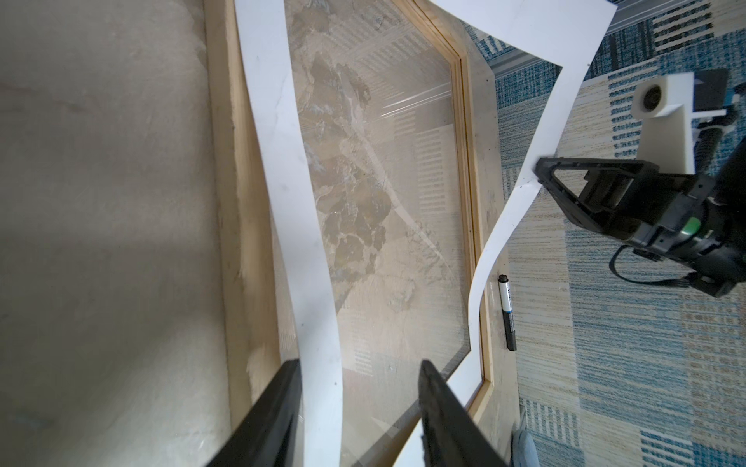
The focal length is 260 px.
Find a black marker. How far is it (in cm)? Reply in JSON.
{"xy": [506, 304], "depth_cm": 48.8}
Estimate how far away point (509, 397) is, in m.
0.502
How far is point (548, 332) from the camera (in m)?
0.565
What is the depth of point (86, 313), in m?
0.084
